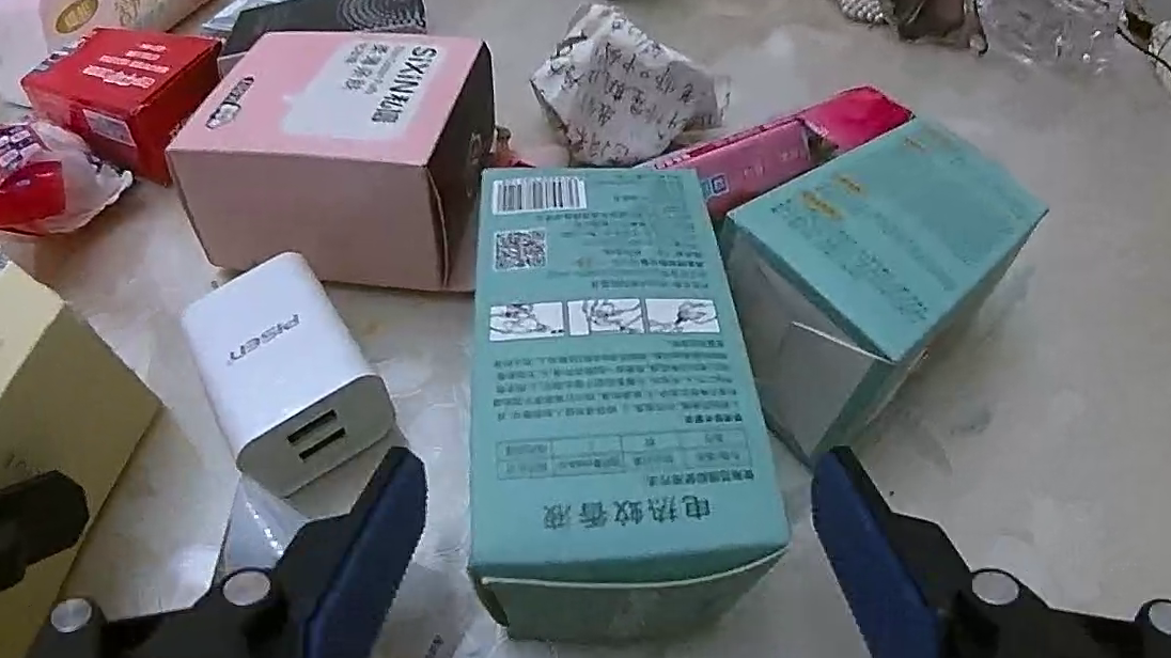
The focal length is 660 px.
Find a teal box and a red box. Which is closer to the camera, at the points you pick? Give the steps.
Teal box: at (627, 508), depth ~ 9.2 cm
Red box: at (123, 90), depth ~ 17.9 cm
Compare the depths: 9.2 < 17.9
Answer: teal box
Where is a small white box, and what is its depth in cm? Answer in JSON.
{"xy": [295, 393], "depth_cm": 12.4}
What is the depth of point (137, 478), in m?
0.131
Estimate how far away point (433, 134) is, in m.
0.151
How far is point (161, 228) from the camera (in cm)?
18.6
